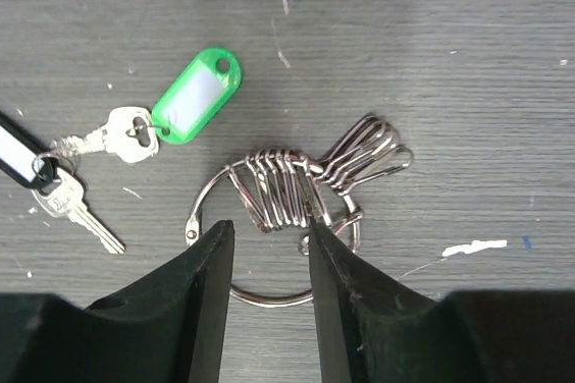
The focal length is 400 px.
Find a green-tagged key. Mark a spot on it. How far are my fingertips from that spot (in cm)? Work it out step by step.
Where the fingertips would meet: pixel (270, 230), depth ≈ 14.9 cm
Green-tagged key: pixel (210, 80), depth ≈ 17.2 cm
Ahead = object depth − fingertip depth = 17.2 − 14.9 = 2.3 cm
Right of the fingertips ≈ -2.6 cm
Down from the fingertips ≈ -6.2 cm
Total distance = √(ahead² + right² + down²) = √(2.3² + (-2.6)² + (-6.2)²) = 7.1 cm
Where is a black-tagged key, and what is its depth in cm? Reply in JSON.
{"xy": [1, 142], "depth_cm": 18.2}
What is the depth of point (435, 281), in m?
0.205
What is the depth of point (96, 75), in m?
0.175
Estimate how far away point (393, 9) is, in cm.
16.4
